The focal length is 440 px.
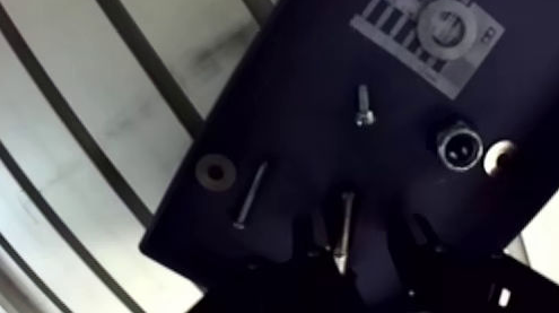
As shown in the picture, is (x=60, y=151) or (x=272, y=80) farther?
(x=60, y=151)

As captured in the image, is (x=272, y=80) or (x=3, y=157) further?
(x=3, y=157)

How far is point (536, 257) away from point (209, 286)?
165 millimetres

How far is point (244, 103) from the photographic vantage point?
16.6 centimetres

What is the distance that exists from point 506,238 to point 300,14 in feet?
0.390

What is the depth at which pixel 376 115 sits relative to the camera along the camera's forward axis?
6.47 inches

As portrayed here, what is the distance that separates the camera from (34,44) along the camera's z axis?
16.7 cm

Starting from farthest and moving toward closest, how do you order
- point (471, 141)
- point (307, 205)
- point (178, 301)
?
point (178, 301) > point (307, 205) > point (471, 141)

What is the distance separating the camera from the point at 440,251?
5.20 inches

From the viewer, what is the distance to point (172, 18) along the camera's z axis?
0.528ft

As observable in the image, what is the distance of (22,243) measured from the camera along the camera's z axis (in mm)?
215

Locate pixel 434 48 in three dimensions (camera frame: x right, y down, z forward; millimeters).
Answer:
(57, -41, 150)

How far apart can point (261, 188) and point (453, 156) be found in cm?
7.9

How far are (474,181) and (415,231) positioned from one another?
1.76 inches

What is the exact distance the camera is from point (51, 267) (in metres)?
0.221

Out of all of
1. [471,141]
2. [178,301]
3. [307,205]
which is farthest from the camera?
[178,301]

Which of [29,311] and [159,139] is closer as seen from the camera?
[159,139]

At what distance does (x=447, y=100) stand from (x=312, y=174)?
0.062 meters

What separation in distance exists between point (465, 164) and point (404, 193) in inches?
1.20

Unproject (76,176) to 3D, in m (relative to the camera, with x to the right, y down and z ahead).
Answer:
(-0.099, 0.009, 0.194)

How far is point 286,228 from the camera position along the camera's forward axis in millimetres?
188

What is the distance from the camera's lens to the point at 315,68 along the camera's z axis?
0.520 feet

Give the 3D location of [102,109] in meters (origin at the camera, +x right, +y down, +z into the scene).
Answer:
(-0.078, -0.021, 0.179)
